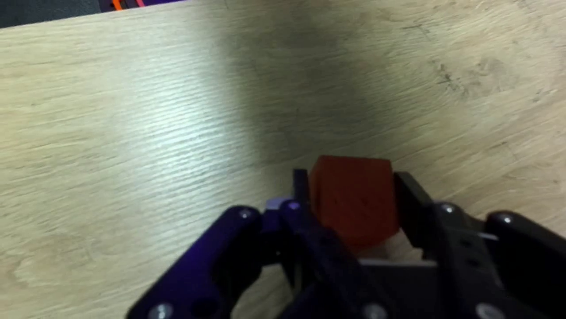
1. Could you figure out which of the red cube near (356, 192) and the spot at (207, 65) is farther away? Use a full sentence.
Of the red cube near (356, 192) and the spot at (207, 65), the one farther from the camera is the spot at (207, 65).
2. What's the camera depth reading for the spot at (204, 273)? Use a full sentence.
In camera coordinates, the spot at (204, 273) has a depth of 9.2 cm.
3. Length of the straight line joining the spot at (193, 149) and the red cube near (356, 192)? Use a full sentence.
The estimated distance from the red cube near (356, 192) to the spot at (193, 149) is 10.8 cm.
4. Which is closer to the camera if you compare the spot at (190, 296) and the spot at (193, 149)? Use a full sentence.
In the comparison between the spot at (190, 296) and the spot at (193, 149), the closer to the camera is the spot at (190, 296).
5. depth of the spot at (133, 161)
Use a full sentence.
The camera is separated from the spot at (133, 161) by 20.0 cm.
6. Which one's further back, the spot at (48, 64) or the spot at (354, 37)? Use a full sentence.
When the spot at (48, 64) and the spot at (354, 37) are compared by camera distance, the farther is the spot at (354, 37).
